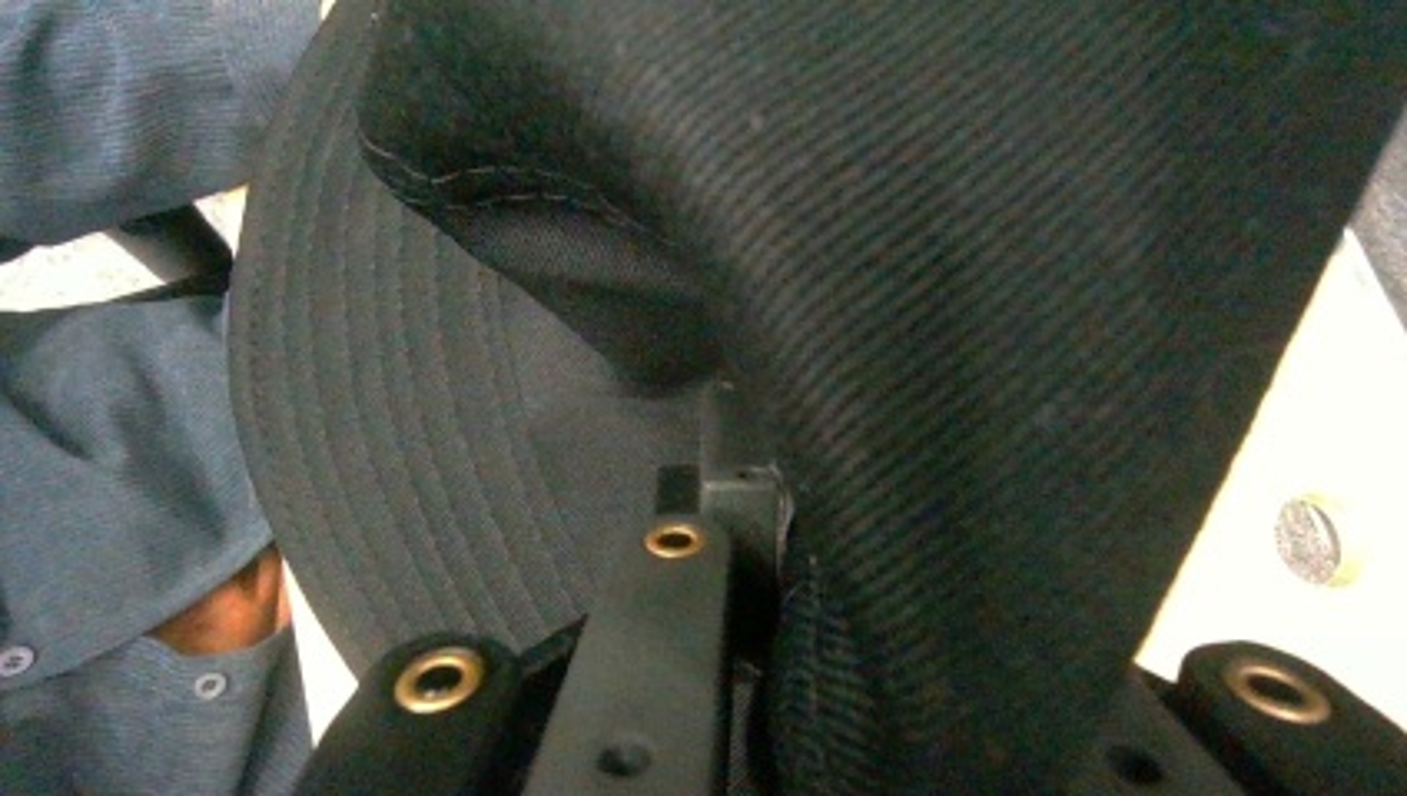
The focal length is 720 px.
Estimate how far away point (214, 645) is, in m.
0.362
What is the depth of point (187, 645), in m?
0.356
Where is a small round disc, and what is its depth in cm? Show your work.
Location: (1309, 538)
Edges: (1301, 498), (1322, 585)
Span in the image = √((1322 − 1301)² + (585 − 498)²) = 89 px
Physical span ≈ 4.4 cm
Distance from the camera = focal length × physical span ÷ span in the image = 720 × 4.4 ÷ 89 = 35.6 cm
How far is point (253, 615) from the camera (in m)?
0.378
